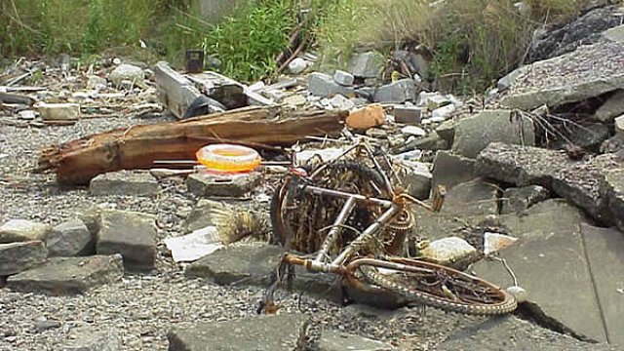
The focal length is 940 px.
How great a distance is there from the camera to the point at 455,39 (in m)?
7.28

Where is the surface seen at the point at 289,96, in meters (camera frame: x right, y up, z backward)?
(-0.19, 0.65, -7.65)

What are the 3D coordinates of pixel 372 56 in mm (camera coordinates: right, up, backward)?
(499, 978, -7711)

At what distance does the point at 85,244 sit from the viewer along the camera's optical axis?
371 cm

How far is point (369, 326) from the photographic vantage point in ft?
10.1

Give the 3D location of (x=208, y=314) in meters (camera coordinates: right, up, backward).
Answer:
(-0.35, -0.47, -3.20)

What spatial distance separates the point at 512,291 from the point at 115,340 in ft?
4.28

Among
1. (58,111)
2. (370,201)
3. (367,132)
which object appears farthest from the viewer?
(58,111)

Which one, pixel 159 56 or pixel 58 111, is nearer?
pixel 58 111

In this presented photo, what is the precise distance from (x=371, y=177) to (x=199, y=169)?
1701mm

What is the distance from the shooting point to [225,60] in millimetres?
8945

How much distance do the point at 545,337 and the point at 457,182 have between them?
5.99ft

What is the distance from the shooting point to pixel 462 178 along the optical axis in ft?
15.3

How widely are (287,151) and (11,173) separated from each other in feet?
5.20

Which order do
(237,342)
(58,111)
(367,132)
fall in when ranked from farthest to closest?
(58,111) > (367,132) > (237,342)

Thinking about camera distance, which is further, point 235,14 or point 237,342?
point 235,14

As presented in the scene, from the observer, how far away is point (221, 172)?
4902 millimetres

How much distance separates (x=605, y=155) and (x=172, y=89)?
3.87 m

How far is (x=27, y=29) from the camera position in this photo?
9680mm

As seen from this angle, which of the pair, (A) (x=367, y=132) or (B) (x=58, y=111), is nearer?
(A) (x=367, y=132)

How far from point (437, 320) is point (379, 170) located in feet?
2.08

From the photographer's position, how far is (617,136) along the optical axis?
14.8 ft

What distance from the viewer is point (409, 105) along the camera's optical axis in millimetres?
6855
